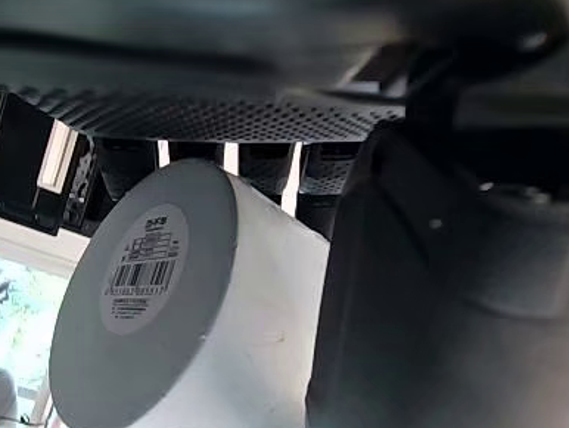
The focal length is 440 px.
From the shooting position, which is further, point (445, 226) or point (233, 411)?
point (233, 411)

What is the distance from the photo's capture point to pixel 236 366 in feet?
0.26

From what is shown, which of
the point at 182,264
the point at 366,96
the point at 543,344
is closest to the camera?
the point at 543,344

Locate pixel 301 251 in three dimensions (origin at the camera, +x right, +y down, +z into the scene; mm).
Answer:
(4, 8, 98)

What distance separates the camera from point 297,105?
81 mm

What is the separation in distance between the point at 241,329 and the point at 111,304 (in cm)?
3.8

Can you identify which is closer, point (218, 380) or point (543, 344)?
point (543, 344)

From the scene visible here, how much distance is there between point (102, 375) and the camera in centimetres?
8.7

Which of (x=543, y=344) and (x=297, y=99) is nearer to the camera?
(x=543, y=344)

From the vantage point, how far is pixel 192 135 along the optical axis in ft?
0.32

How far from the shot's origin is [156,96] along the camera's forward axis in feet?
0.25

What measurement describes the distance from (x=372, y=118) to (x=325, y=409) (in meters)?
0.05

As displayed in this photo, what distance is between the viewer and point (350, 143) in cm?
12.8

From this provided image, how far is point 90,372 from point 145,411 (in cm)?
2.4

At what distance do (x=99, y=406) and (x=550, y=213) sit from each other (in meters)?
0.08

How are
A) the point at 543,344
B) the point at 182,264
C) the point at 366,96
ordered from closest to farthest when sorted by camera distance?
1. the point at 543,344
2. the point at 366,96
3. the point at 182,264

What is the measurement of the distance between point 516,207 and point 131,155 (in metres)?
0.10

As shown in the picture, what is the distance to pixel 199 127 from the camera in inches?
3.72

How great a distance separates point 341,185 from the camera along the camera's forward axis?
140 mm

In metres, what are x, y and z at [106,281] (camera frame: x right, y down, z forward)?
(-0.044, 0.017, 0.105)

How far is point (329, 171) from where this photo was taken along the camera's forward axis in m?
0.14

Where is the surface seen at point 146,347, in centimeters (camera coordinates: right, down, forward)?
(-2.7, 2.6, 8.3)
